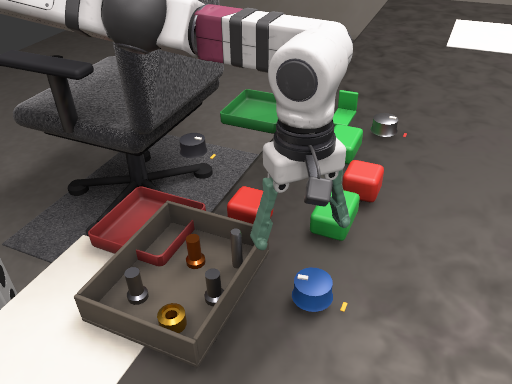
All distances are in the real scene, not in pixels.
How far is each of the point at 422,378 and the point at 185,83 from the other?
131.3 cm

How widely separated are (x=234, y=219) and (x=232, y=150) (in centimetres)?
170.4

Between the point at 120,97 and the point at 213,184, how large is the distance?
608 mm

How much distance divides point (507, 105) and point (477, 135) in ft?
0.60

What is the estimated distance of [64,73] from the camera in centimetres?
142.2

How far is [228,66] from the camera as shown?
10.951 feet

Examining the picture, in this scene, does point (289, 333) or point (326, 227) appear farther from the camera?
point (326, 227)

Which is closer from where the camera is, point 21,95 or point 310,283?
point 310,283

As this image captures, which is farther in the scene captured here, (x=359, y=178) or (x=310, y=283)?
(x=359, y=178)

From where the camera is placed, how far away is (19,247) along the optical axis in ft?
6.09

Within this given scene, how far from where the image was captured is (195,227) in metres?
0.76

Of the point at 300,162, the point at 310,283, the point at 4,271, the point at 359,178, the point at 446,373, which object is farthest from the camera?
the point at 4,271

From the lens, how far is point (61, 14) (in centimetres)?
54.6

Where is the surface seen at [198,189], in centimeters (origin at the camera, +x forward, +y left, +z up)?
(213.9, 26.0, 1.1)

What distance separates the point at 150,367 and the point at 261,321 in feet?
0.50

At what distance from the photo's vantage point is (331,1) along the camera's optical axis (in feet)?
11.91

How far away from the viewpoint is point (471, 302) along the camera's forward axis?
64.5 cm

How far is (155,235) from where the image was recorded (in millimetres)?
745

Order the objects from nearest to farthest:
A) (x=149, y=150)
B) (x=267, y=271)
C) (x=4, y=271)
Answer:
(x=267, y=271) < (x=4, y=271) < (x=149, y=150)

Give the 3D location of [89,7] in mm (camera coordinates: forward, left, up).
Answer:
(552, 195, 216)

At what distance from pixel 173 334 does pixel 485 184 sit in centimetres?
62.8

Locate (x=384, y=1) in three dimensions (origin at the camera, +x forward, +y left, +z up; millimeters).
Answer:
(3470, -944, 1400)

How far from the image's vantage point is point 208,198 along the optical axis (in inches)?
81.98
